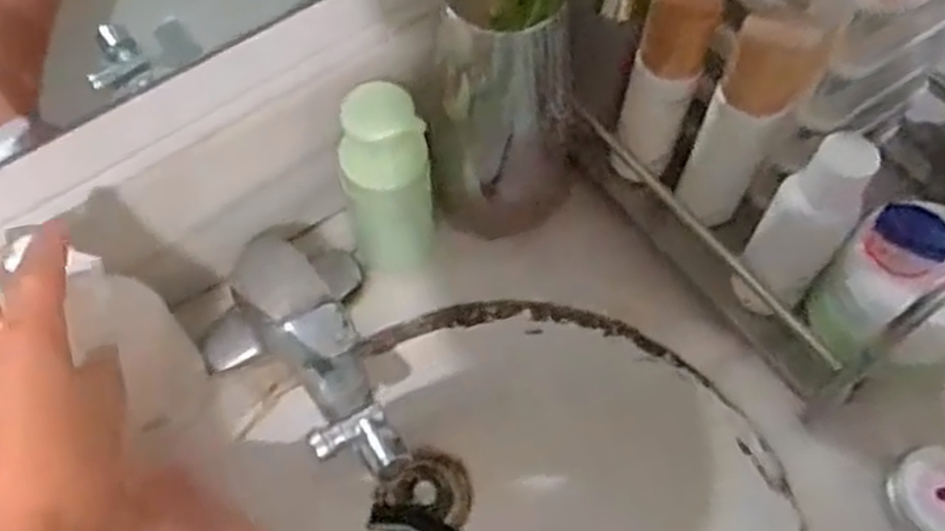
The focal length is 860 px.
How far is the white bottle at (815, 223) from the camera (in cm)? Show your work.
Edges: (868, 139), (745, 307)
True size ≈ 11.7 cm
Size in the image = √((868 - 745)² + (307 - 139)²) = 208 px
Depth = focal length · true size / size in the image = 860 · 11.7 / 208 = 48.4 cm
